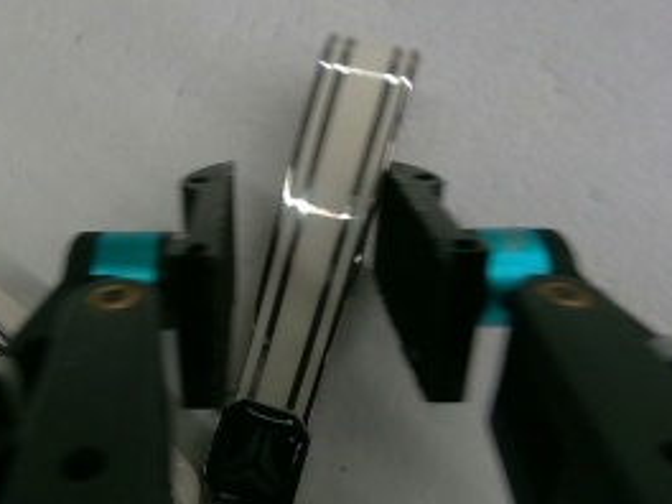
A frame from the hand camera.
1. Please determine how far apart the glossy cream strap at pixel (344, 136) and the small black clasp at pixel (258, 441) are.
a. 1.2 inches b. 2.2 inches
b
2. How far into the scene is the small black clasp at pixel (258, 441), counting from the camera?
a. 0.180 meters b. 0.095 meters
b
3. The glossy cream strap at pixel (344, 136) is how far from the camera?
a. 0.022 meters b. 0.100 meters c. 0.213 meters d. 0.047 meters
b
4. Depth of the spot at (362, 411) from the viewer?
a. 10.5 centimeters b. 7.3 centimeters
a
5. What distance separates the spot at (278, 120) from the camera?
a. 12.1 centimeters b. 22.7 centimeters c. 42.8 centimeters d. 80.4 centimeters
a
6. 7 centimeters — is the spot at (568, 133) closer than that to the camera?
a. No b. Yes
a
